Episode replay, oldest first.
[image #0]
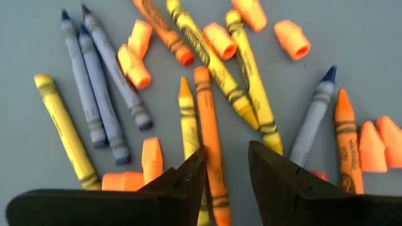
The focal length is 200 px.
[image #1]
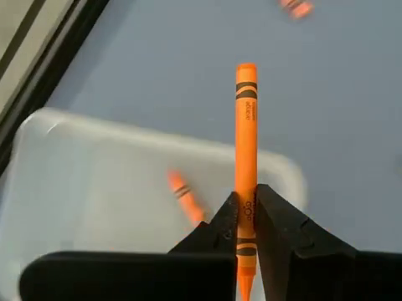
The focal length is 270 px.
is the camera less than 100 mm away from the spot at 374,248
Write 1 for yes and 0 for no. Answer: 0
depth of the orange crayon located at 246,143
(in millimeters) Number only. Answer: 103
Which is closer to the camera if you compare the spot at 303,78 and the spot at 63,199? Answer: spot at 303,78
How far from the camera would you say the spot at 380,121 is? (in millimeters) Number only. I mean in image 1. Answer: 183
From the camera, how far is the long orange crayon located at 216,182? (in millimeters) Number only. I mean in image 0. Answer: 106
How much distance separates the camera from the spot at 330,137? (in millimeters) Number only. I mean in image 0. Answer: 108
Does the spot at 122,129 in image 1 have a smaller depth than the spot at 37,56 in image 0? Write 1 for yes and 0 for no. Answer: 0
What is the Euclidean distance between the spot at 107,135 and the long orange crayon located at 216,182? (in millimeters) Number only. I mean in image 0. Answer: 65
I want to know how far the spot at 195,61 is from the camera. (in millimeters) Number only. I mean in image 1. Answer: 228
